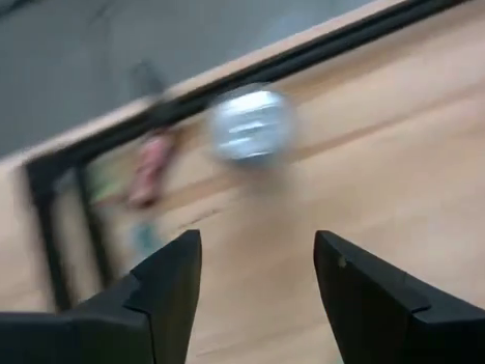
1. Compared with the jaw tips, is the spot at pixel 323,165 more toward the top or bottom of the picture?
top
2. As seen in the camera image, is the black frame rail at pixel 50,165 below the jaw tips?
no
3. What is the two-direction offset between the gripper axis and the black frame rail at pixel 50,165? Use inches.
left: 8.6, down: 1.9
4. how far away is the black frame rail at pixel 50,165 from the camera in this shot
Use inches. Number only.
15.0
